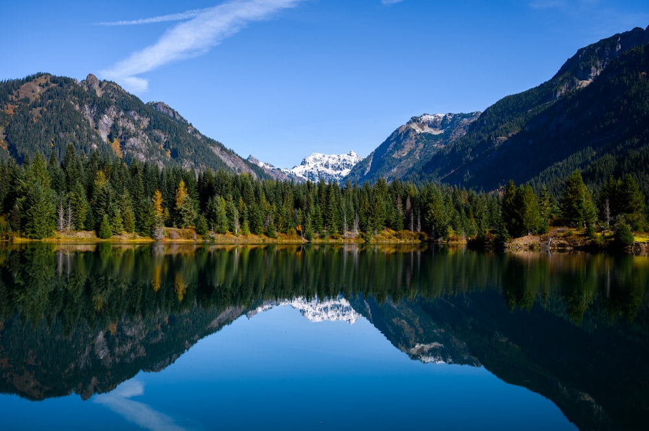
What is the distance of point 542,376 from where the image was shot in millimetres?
18609

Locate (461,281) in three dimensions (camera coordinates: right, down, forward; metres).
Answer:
(12.79, 6.20, 45.38)

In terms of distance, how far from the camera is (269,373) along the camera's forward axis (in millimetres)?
19312

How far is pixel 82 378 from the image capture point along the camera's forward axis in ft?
60.0

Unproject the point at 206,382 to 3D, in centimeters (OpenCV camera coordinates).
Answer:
(-445, 626, 1820)

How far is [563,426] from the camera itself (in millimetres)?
14406

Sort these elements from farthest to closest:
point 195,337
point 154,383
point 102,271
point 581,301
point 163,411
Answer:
point 102,271 > point 581,301 > point 195,337 > point 154,383 > point 163,411

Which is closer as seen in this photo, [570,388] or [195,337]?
[570,388]

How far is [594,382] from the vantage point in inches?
684

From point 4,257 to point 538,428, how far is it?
6674 centimetres

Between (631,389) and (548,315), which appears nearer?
(631,389)

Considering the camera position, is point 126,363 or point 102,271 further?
point 102,271

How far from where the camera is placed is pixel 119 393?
16953 millimetres

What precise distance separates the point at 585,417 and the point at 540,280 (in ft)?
105

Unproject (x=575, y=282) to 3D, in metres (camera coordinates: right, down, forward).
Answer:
(22.13, 5.88, 42.66)

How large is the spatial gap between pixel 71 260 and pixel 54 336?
139 feet

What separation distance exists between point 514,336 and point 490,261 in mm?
46389

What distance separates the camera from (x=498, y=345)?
76.3 feet

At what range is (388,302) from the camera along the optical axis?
119 ft

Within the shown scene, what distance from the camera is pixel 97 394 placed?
664 inches

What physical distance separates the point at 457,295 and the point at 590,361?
1799 centimetres

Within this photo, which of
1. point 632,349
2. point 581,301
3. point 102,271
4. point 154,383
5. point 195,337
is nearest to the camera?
point 154,383

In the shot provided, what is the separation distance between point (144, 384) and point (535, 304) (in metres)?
25.1
